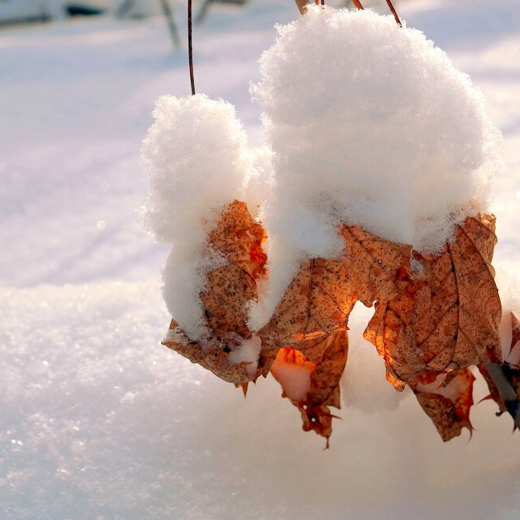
the clump of snow at (x=367, y=137) measured width ... 2.7 inches
distance the clump of snow at (x=367, y=137) to the dried brown leaf at (x=226, y=298) ... 2.7 inches
